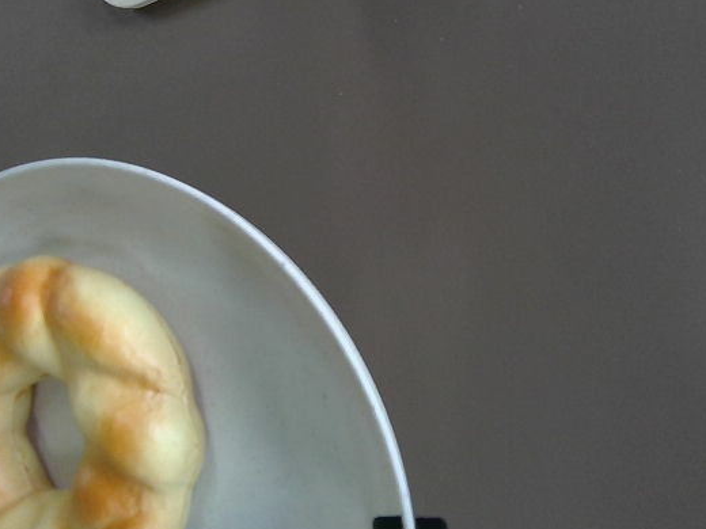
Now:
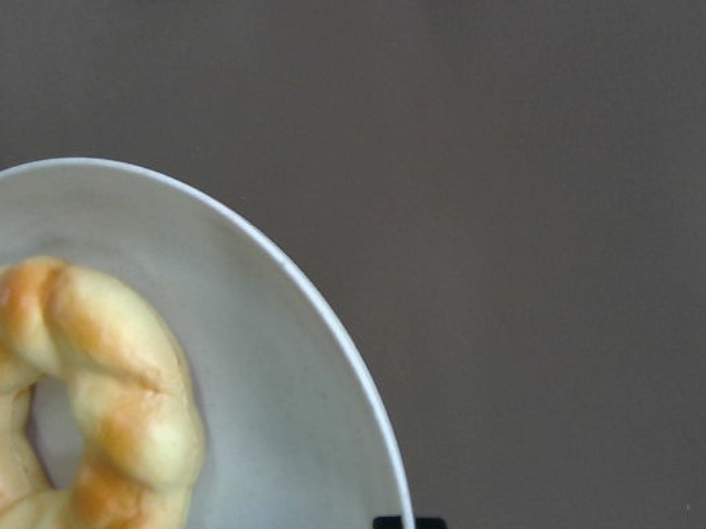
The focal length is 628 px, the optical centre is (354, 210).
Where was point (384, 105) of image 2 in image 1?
[329, 153]
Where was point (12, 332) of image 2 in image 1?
moved
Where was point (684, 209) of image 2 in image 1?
[621, 277]
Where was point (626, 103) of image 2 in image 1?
[567, 167]
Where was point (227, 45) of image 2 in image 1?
[175, 82]
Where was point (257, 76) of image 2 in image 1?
[204, 116]
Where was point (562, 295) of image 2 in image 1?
[499, 357]
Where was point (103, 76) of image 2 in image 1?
[51, 106]
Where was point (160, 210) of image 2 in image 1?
moved
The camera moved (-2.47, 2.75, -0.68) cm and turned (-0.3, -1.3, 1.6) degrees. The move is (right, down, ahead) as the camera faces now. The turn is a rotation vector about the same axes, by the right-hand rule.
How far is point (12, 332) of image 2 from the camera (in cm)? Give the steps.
Match in image 1: it moved, so can't triangulate
Depth ≈ 17.7 cm
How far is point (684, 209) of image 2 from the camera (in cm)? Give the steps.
Match in image 1: (621, 277)
Lens distortion: small
Corrected for the turn = (621, 277) rotated by (0.3, 1.3, -1.6) degrees = (640, 267)
Parallax in y = 267 - 209 = 58 px
Pixels from centre = 267 - 210 = 57 px
Depth = (focal length * move down - pixels from centre * move ahead) / parallax = (628 * 2.75 - 57 * (-0.68)) / 58 = (1727 - (-38.76)) / 58 = 1765.76 / 58 = 30.4 cm
